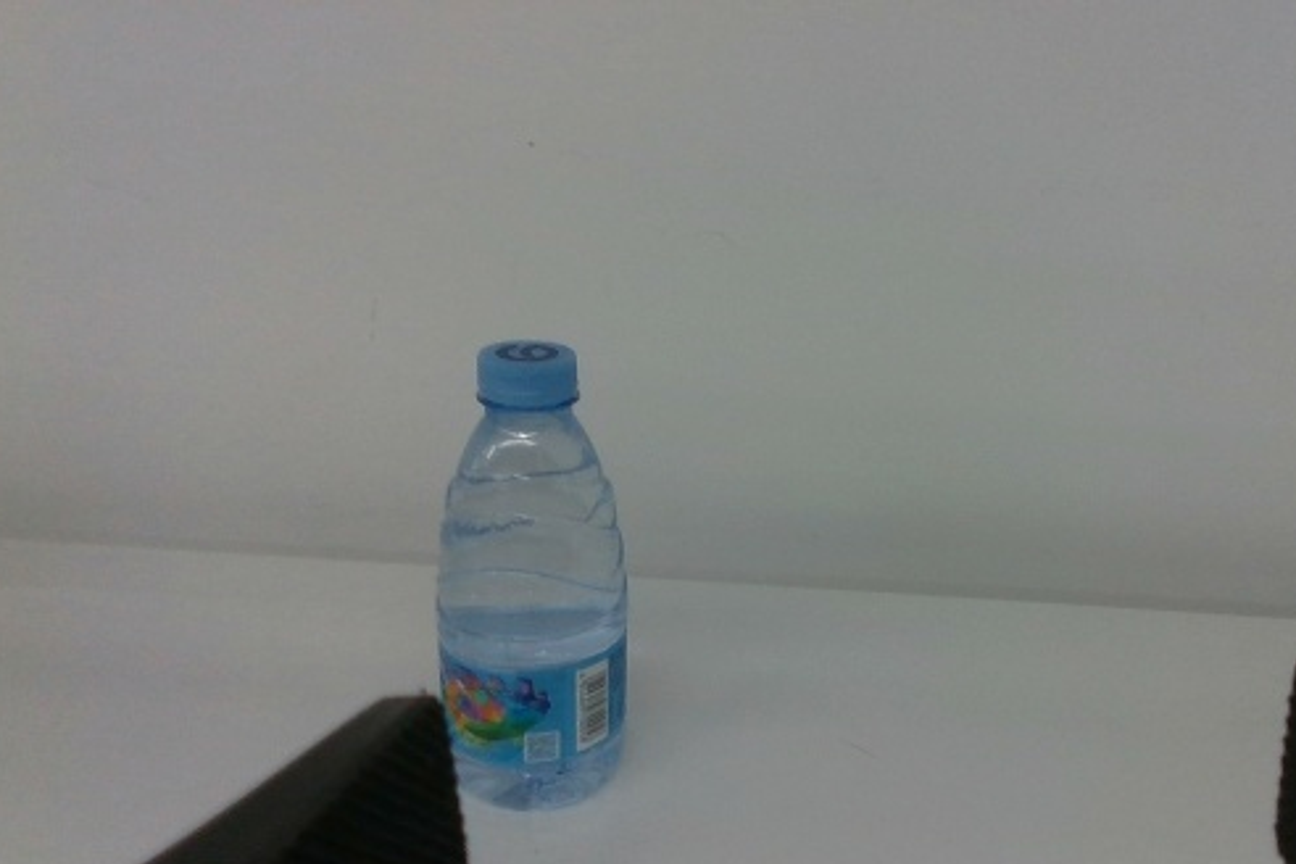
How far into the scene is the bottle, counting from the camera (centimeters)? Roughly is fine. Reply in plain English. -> From where the picture was taken, the bottle is about 42 centimeters away.
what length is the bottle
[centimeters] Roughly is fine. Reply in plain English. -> The estimated length of the bottle is 17 centimeters.
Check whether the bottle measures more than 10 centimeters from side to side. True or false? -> False.
